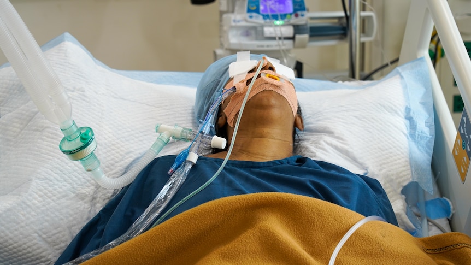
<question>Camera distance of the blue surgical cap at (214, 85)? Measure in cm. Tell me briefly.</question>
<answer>The distance from the camera to the blue surgical cap at (214, 85) is 111.5 centimeters.</answer>
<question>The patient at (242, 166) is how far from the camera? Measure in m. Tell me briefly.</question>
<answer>Measured from the camera, the patient at (242, 166) is 0.995 meters away.</answer>
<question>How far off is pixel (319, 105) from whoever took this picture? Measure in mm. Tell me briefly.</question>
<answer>The z-distance from the camera to pixel (319, 105) is 1179 millimeters.</answer>
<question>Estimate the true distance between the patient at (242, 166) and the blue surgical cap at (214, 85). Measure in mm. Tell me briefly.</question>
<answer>The patient at (242, 166) and the blue surgical cap at (214, 85) are 187 millimeters apart.</answer>
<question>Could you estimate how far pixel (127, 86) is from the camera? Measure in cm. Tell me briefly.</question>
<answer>The camera sees pixel (127, 86) at a depth of 117.7 centimeters.</answer>
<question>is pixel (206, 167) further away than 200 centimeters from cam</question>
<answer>no</answer>
